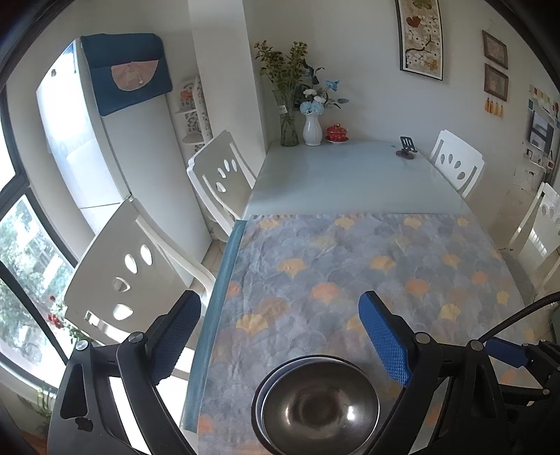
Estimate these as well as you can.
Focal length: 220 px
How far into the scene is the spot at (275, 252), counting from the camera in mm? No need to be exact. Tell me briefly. Approximately 477 millimetres.
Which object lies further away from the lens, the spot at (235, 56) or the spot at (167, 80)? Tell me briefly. Farther: the spot at (167, 80)
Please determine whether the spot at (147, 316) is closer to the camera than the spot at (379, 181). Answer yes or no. Yes
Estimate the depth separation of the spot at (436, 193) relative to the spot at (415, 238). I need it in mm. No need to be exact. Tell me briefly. 148 millimetres farther.
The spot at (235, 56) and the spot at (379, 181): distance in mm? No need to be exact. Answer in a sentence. I get 758 millimetres.
